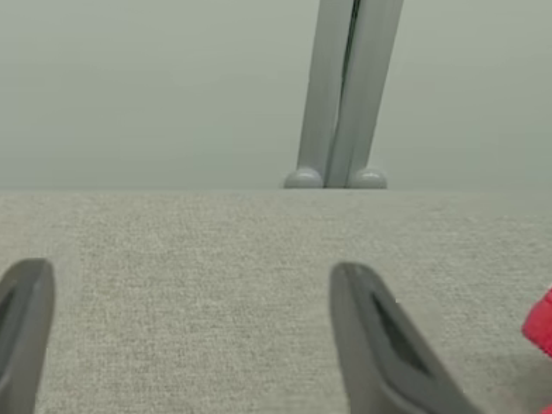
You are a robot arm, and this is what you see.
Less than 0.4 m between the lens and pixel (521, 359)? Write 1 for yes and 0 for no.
1

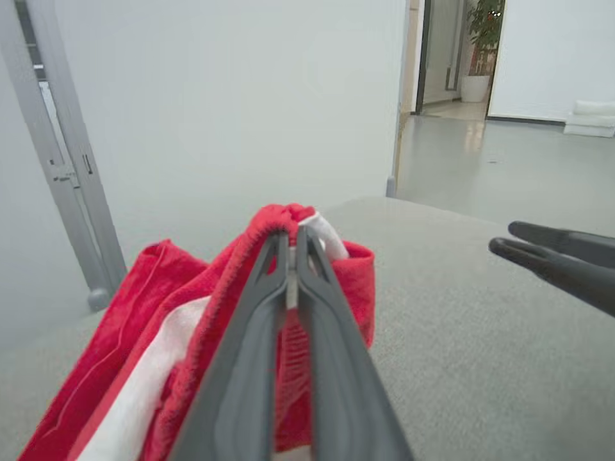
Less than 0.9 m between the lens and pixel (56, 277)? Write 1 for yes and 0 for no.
1

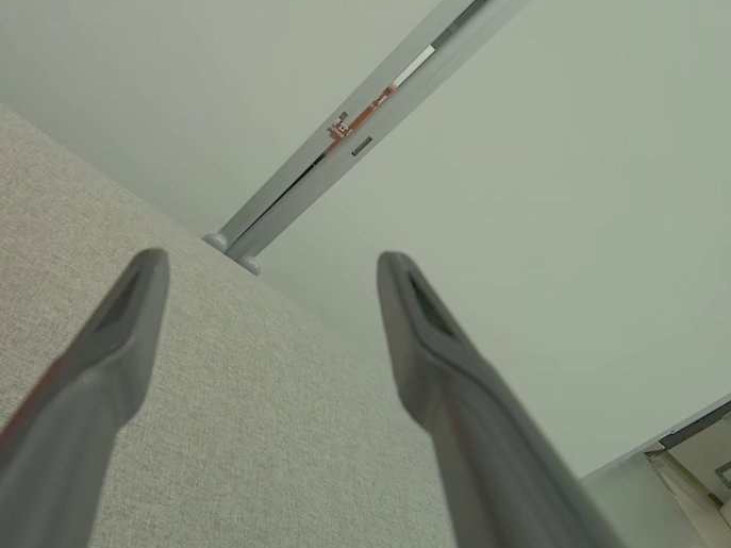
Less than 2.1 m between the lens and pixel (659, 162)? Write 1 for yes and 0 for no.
1

